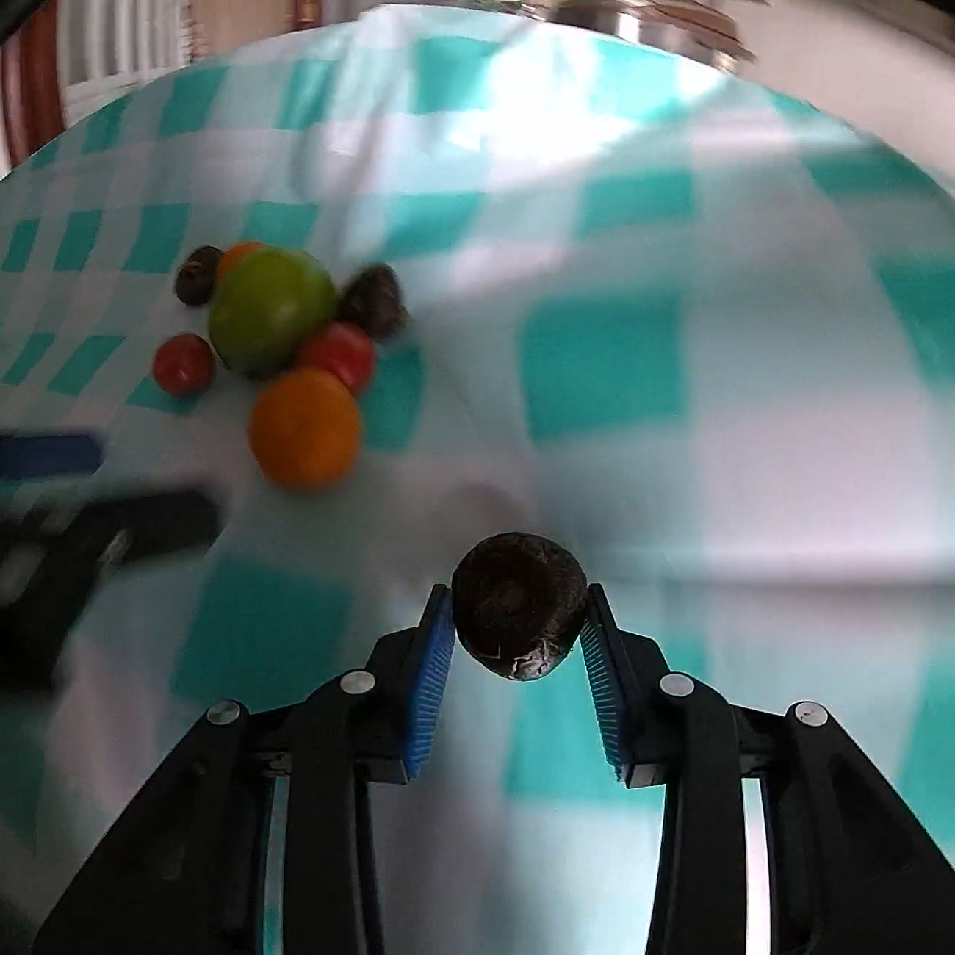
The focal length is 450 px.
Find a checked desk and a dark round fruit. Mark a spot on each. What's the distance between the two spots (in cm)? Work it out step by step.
Checked desk: at (735, 456), depth ≈ 9.3 cm
Dark round fruit: at (519, 615), depth ≈ 10.5 cm
Gap across the image ≈ 6.1 cm
Depth gap = 10.5 − 9.3 = 1.2 cm
Distance = √(gap across the image² + depth gap²) = √(6.1² + 1.2²) = 6.2 cm
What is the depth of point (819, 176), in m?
0.124
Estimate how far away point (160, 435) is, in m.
0.160
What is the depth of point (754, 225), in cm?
12.2
